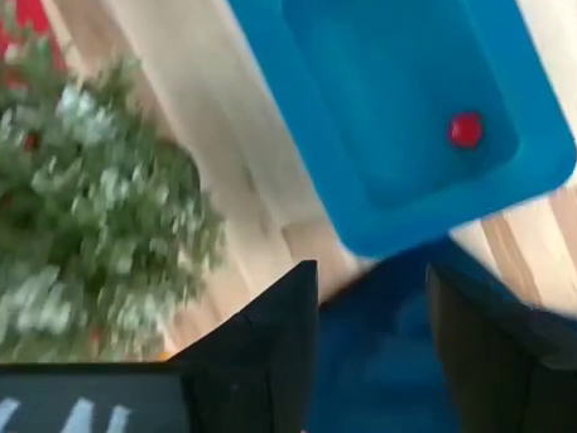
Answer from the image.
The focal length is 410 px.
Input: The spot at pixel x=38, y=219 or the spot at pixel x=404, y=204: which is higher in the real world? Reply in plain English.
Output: It's the spot at pixel x=38, y=219.
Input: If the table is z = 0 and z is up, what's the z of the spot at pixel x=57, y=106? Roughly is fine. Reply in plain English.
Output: Its height is 16 centimeters.
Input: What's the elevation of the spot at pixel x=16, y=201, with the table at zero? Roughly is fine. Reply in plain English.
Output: Its height is 17 centimeters.
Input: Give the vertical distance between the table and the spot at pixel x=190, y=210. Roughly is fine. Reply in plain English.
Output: It's 12 centimeters up.
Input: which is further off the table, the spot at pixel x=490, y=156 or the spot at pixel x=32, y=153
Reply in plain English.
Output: The spot at pixel x=32, y=153 is higher.
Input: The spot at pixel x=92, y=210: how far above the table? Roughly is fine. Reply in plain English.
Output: Its height is 15 centimeters.
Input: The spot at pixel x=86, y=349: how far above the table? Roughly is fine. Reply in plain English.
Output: It's 16 centimeters up.
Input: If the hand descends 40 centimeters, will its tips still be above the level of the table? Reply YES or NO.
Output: NO
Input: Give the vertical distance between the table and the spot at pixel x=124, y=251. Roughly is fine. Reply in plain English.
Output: Its height is 14 centimeters.
